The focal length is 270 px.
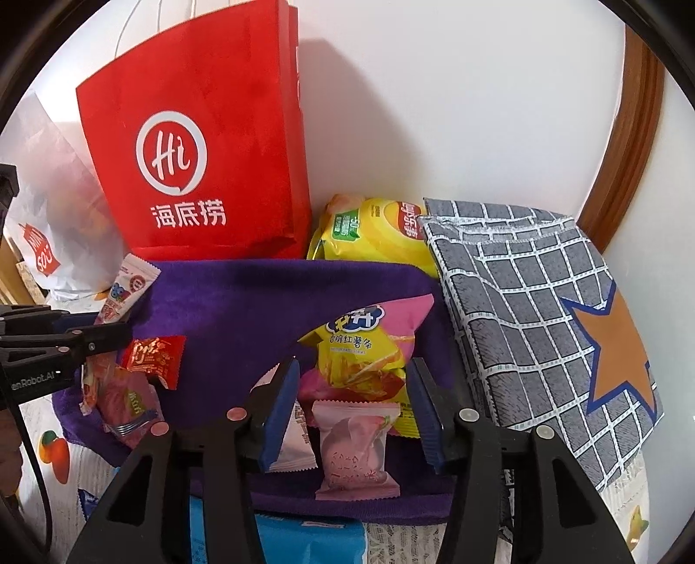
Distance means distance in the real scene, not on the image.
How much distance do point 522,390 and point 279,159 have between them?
0.797 feet

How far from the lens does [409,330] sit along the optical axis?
0.160m

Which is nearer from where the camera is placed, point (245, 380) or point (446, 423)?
point (446, 423)

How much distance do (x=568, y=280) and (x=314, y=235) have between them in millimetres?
302

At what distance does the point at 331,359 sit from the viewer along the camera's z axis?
0.153 meters

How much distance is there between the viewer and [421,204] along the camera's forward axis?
332mm

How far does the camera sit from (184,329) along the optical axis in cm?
22.4

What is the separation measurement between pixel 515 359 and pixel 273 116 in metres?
0.251

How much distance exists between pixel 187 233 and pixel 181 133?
10.7 cm

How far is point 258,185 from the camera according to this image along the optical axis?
196 mm

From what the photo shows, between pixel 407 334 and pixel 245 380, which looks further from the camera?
pixel 245 380

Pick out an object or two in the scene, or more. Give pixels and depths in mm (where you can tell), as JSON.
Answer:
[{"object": "yellow bag", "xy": [374, 234], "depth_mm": 269}, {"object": "purple towel", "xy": [243, 304], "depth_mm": 247}, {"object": "red candy", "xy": [152, 354], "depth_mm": 175}, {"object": "yellow-and-pink chip bag", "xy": [363, 352], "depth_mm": 149}, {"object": "pale pink peach packet", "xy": [354, 451], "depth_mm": 140}, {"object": "blue pack", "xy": [304, 542]}]

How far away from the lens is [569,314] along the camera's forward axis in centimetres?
21.9

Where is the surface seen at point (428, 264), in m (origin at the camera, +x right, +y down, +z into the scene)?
(0.077, -0.032, 0.266)

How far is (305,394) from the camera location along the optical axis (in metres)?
0.160

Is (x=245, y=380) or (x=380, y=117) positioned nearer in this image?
(x=245, y=380)

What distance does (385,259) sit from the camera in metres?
0.260

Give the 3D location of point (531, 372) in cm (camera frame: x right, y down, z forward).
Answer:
(14.2, 6.1, 17.1)
